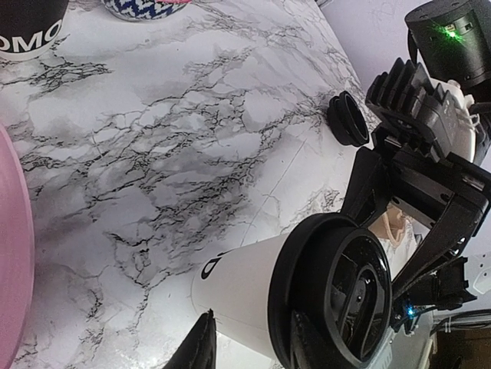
required lateral move for the cup near (324, 270) = Right
required vertical gripper shift to the cup near (324, 270), wrist frame = 1.6 cm up
the cup near (324, 270) depth along approach from the gripper tips = 1.4 cm
